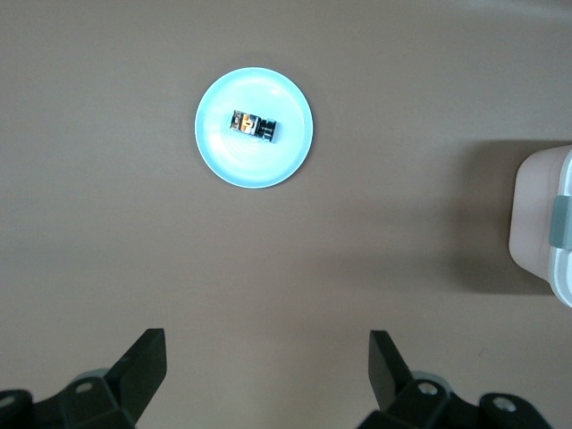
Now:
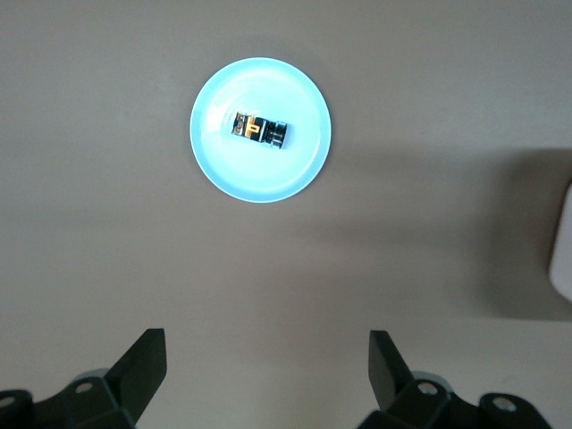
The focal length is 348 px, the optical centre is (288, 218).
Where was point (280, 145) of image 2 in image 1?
[270, 138]
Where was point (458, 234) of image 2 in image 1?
[426, 215]
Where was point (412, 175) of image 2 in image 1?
[384, 164]
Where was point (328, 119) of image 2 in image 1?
[310, 117]
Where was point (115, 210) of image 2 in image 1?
[129, 198]
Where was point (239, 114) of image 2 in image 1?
[236, 112]
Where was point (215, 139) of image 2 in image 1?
[216, 136]
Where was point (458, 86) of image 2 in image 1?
[418, 88]
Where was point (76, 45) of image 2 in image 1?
[102, 60]
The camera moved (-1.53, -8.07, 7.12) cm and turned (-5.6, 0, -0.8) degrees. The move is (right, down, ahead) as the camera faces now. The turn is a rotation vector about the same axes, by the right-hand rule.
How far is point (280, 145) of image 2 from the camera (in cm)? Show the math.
Match in image 1: (270, 138)
Lens distortion: small
Corrected for the turn = (270, 138) rotated by (5.6, 0, 0.8) degrees = (271, 101)
Parallax in y = 101 - 145 = -44 px
Pixels from centre = 101 - 218 = -117 px
Depth = (focal length · move down - pixels from centre · move ahead) / parallax = (348 · (-8.07) - (-117) · 7.12) / (-44) = (-2808.36 - (-833.04)) / (-44) = -1975.32 / (-44) = 44.9 cm
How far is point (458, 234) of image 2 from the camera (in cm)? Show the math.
Match in image 1: (426, 215)
Lens distortion: small
Corrected for the turn = (426, 215) rotated by (5.6, 0, 0.8) degrees = (427, 183)
Parallax in y = 183 - 234 = -51 px
Pixels from centre = 183 - 218 = -35 px
Depth = (focal length · move down - pixels from centre · move ahead) / parallax = (348 · (-8.07) - (-35) · 7.12) / (-51) = (-2808.36 - (-249.2)) / (-51) = -2559.16 / (-51) = 50.2 cm
